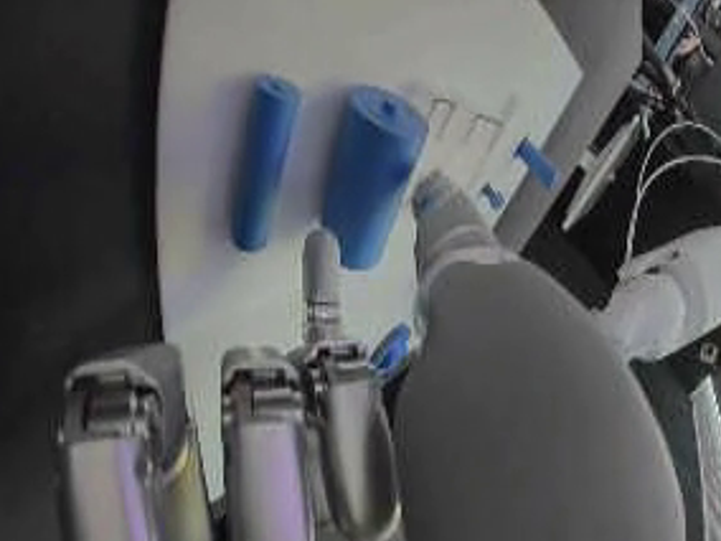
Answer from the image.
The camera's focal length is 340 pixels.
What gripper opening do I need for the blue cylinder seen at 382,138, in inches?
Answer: 1.2 inches
